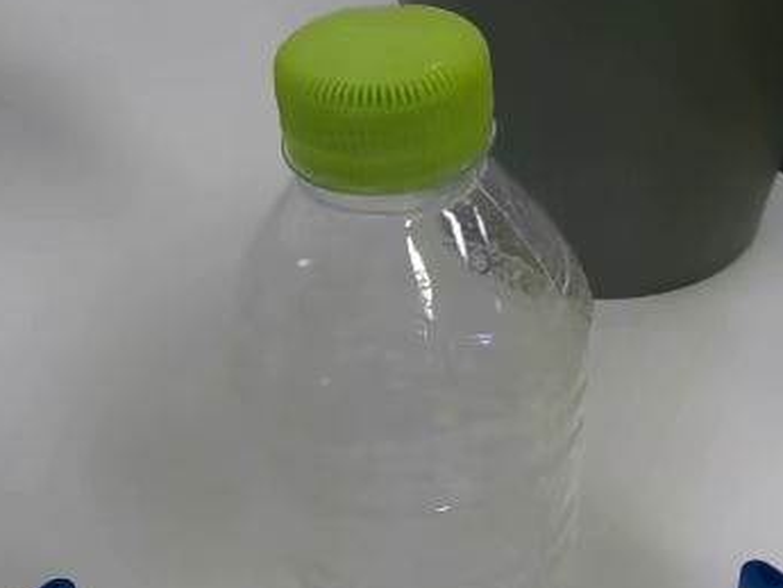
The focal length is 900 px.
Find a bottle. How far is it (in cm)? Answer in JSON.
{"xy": [416, 364], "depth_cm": 13.5}
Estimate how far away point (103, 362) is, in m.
0.391
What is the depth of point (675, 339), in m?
0.369
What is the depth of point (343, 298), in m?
0.133
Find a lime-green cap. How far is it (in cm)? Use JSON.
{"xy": [409, 96], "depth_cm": 11.7}
